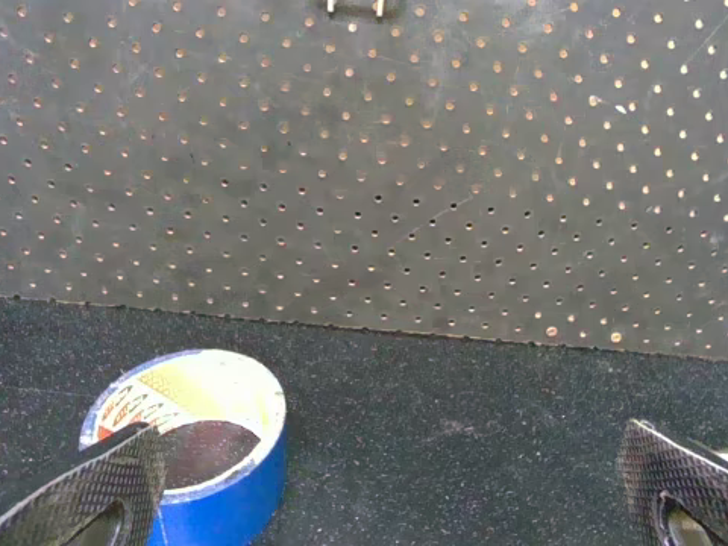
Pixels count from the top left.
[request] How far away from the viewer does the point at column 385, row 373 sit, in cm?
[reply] Roughly 34.3 cm
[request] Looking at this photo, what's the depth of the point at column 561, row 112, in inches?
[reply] Roughly 12.1 in
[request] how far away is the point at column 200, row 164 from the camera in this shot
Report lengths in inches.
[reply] Roughly 13.3 in
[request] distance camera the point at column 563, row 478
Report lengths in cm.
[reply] Roughly 27.5 cm
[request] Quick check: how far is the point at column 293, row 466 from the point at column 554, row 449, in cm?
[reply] Roughly 15.5 cm
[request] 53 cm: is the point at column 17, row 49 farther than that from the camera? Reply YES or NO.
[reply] NO
